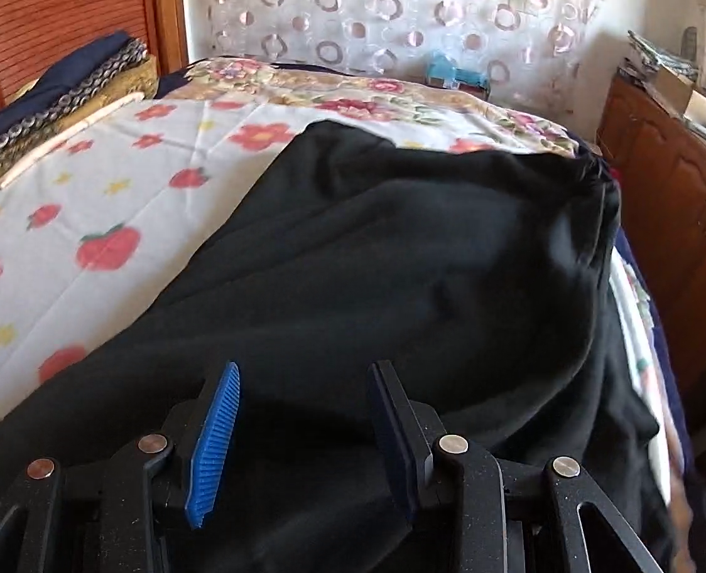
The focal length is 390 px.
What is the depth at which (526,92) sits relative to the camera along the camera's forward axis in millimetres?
1633

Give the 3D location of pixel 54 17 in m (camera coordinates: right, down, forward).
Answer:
(-0.784, -0.748, 0.640)

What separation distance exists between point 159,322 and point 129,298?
5.1 cm

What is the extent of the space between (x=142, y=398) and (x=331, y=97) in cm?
115.1

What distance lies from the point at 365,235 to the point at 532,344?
0.094 metres

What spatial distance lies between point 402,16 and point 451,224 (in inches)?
73.61

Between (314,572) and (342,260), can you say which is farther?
(342,260)

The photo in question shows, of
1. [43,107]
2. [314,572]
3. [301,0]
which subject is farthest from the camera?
[301,0]

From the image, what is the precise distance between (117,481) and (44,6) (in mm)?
1211

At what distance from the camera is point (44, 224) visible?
215 mm

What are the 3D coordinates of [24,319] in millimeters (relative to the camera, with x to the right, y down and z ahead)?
(-179, 20, 159)

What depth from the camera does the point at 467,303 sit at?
16.8 centimetres

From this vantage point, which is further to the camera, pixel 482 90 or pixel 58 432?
pixel 482 90

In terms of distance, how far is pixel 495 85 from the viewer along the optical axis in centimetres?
166.0

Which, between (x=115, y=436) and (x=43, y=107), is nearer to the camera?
(x=115, y=436)

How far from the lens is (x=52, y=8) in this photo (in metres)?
0.615

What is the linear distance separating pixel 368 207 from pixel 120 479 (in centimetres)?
17.7

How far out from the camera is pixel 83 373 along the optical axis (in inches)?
4.71

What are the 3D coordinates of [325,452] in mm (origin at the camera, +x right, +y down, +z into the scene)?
(-8, 55, 122)

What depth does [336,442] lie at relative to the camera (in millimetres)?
125

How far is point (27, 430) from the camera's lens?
0.101m

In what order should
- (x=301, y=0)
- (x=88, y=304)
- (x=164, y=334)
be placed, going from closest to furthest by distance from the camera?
(x=164, y=334)
(x=88, y=304)
(x=301, y=0)

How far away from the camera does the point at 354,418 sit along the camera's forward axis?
126 mm
